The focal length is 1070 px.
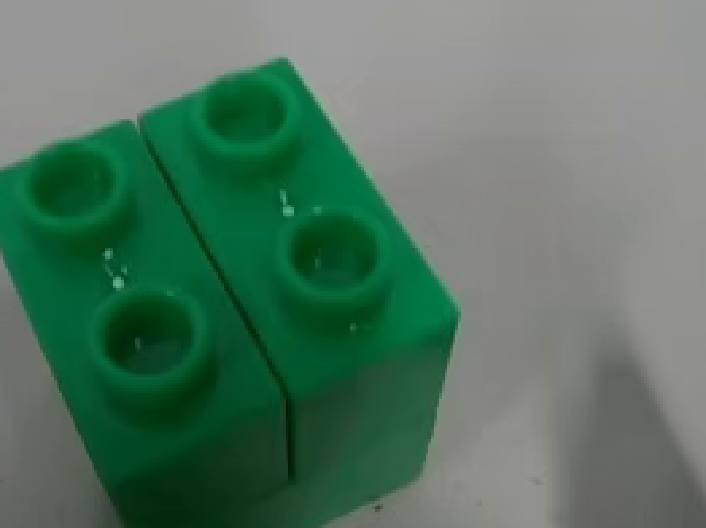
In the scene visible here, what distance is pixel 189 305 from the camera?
0.09 m

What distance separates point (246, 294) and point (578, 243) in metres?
0.06

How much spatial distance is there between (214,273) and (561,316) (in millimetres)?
55

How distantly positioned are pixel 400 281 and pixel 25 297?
0.04m

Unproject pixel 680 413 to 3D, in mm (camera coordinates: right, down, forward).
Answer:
(40, 18, 132)

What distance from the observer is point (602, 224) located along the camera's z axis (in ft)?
0.48

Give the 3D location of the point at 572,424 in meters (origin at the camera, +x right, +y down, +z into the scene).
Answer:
(0.026, 0.019, 0.131)

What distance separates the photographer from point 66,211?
4.16 inches

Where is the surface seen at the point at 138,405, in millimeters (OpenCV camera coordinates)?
(-18, 12, 89)

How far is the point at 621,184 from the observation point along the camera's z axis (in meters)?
0.15

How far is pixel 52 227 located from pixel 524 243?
2.66 inches

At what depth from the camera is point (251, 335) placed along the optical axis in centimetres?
9.7

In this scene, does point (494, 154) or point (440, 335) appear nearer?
point (440, 335)

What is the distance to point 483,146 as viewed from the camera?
0.15 metres

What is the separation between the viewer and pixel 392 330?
9.9 cm

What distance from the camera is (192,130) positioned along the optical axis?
10.5cm

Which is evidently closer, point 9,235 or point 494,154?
point 9,235

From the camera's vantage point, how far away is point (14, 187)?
0.336 feet
